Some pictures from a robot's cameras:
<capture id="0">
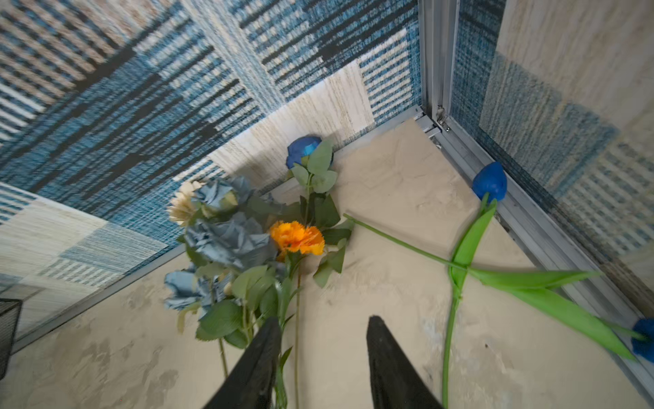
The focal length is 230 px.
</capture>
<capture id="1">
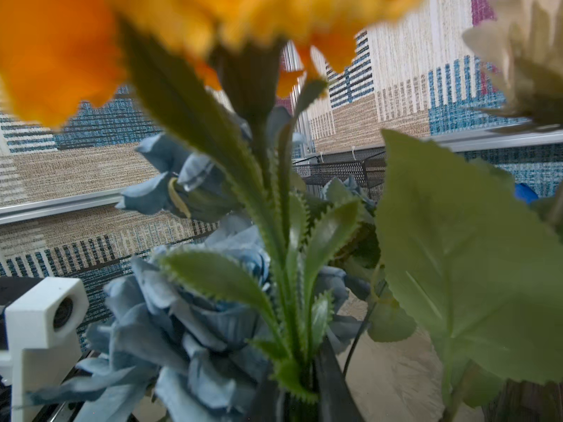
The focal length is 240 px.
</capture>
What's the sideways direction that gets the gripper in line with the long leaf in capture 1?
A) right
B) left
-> A
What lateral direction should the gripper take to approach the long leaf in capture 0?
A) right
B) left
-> A
